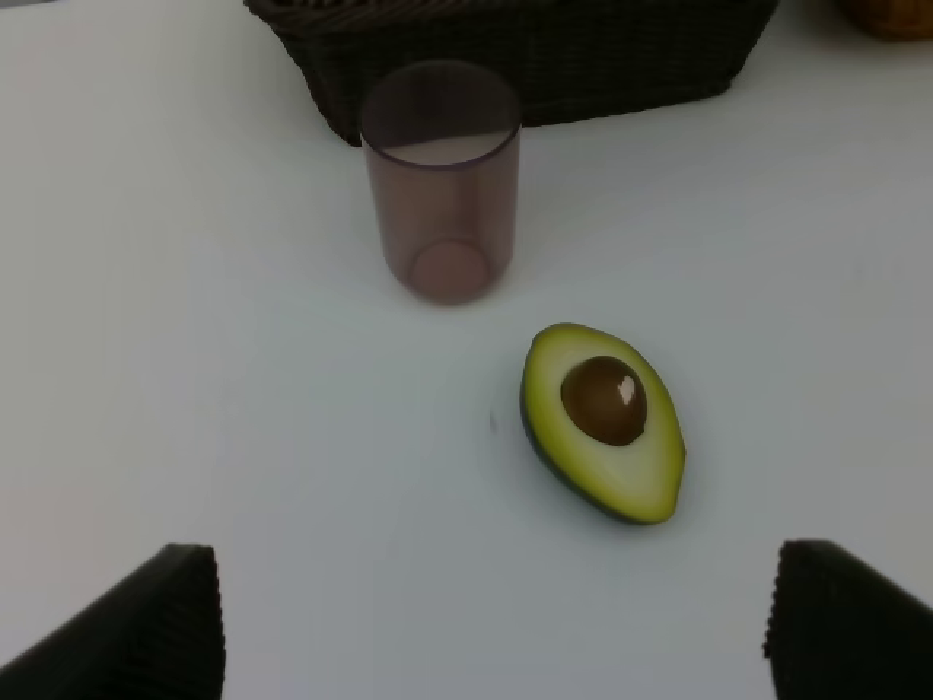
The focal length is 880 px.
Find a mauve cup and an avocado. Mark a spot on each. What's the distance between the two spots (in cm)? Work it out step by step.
Mauve cup: pixel (442, 120), depth ≈ 39.2 cm
Avocado: pixel (601, 422), depth ≈ 35.9 cm
Offset in the image plane ≈ 14.6 cm
Depth offset = 39.2 − 35.9 = 3.3 cm
Total distance = √(offset in the image plane² + depth offset²) = √(14.6² + 3.3²) = 15.0 cm
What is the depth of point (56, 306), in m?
0.44
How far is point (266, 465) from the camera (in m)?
0.39
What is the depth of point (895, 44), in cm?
57.5
